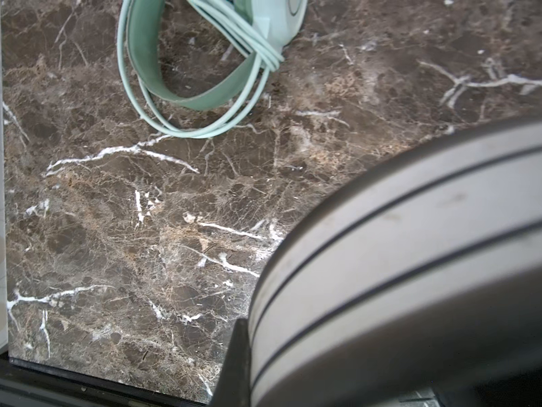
> Is the spot at [483, 25] or the spot at [53, 171] the nearer one?
The spot at [483, 25]
> Tell me how far into the scene the spot at [137, 122] sits, measured from the camera. No need to be exact. Spell it out.
Twenty-eight centimetres
> Estimate the true distance between the spot at [138, 376] and the spot at [137, 122]. No need to be exact. Spell it out.
Thirty-three centimetres
> Say the depth of the spot at [194, 376]. No need to be exact. Spell it out.
Thirty centimetres
> Is the spot at [115, 231] more than 65 centimetres from where the picture was taken?
Nope
> From the spot at [194, 376], how far is the spot at [115, 231]? No need to be exact. Spell it out.
Twenty-one centimetres
> Please report the distance between the lens and the spot at [262, 159]. No need to be exact. Spell it out.
Twenty-seven centimetres
> How far off is the spot at [138, 376] from whoever took this picture? No need to be exact. Spell it out.
Thirty-one centimetres
